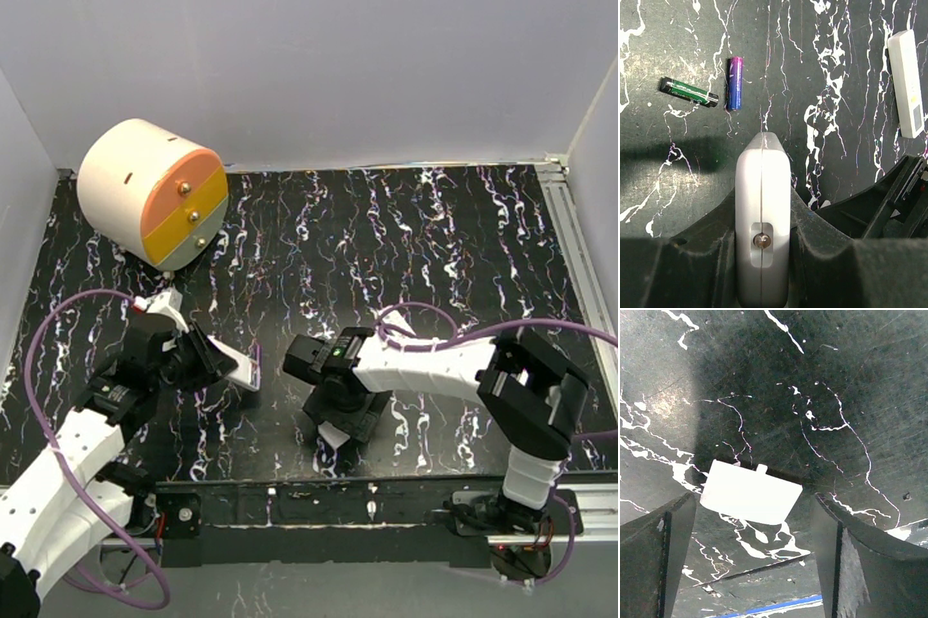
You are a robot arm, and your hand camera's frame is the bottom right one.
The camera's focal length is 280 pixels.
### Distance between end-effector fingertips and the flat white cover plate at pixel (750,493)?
0.4 cm.

